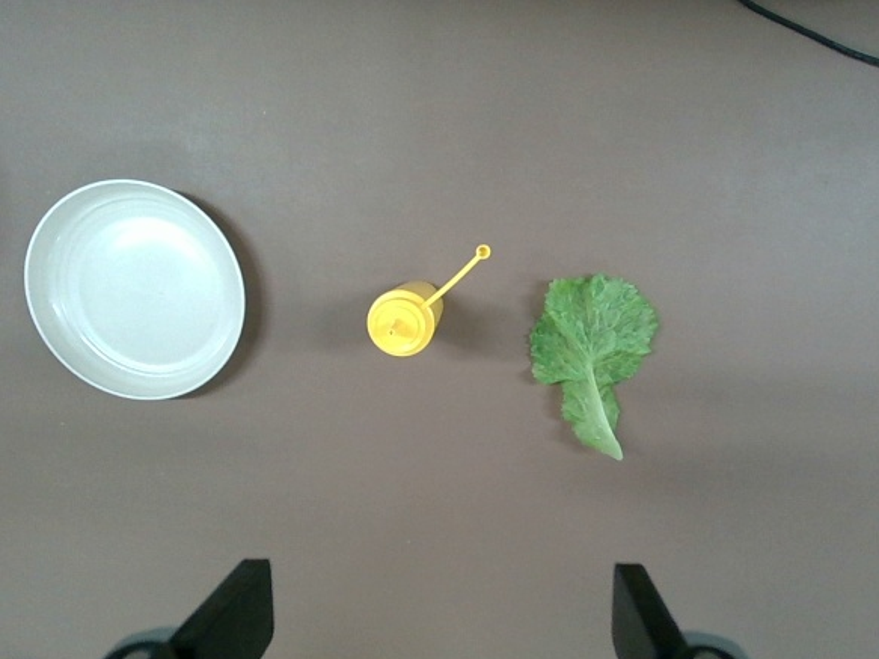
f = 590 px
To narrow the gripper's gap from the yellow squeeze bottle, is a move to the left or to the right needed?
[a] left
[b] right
[a] left
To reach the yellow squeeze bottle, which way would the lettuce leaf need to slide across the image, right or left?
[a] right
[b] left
[b] left
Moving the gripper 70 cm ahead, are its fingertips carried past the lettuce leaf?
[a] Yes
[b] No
[a] Yes
